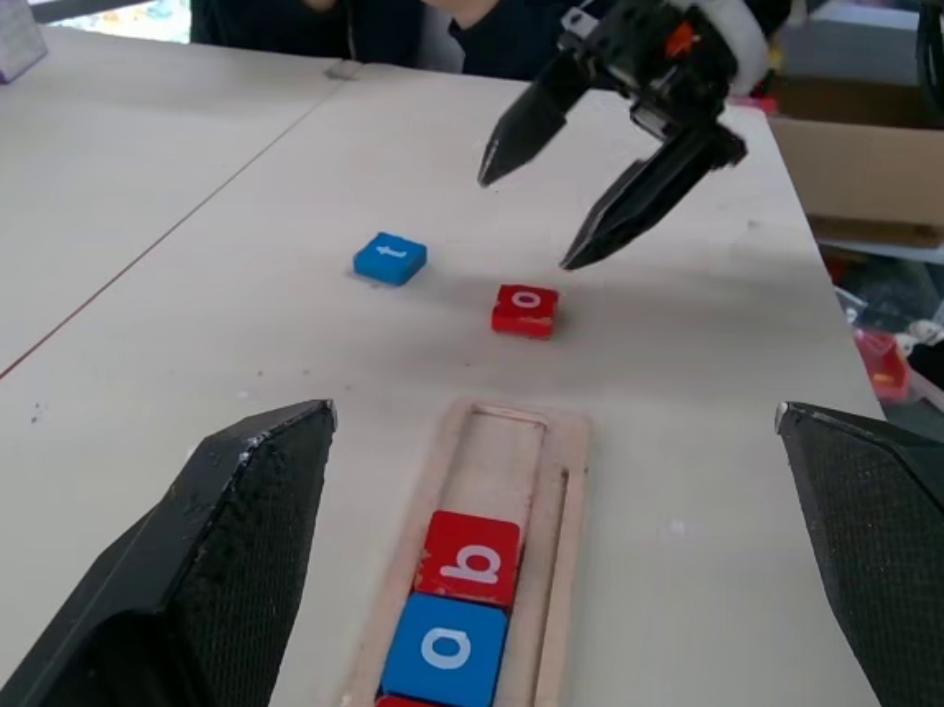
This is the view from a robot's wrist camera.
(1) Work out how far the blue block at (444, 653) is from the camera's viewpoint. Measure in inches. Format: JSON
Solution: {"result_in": 7.1}
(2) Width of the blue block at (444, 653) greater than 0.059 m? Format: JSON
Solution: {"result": false}
